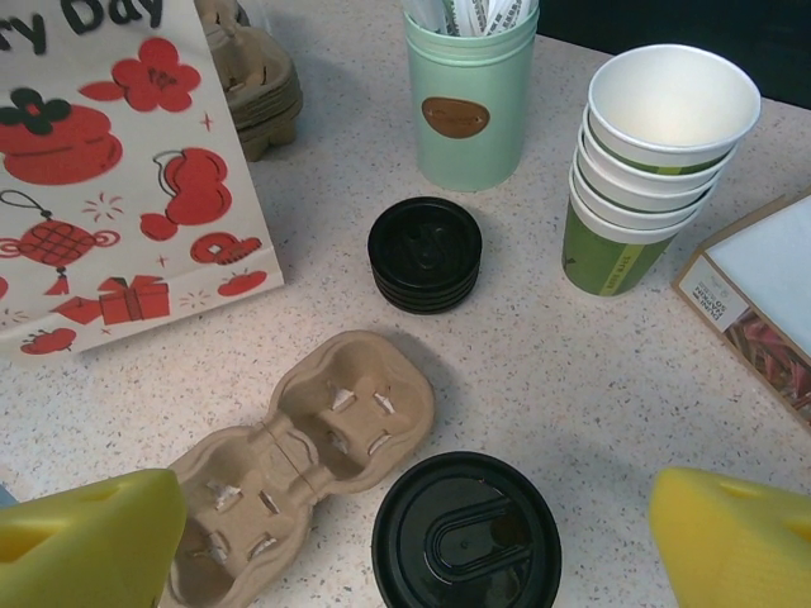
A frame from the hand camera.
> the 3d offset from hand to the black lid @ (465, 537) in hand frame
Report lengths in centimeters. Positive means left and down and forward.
[-2.5, 12.1, 8.8]
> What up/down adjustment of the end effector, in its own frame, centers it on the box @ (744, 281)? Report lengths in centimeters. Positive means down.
7.2
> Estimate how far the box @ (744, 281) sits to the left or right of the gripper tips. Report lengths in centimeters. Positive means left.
-25.0
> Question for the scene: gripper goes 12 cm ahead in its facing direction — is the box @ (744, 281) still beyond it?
yes
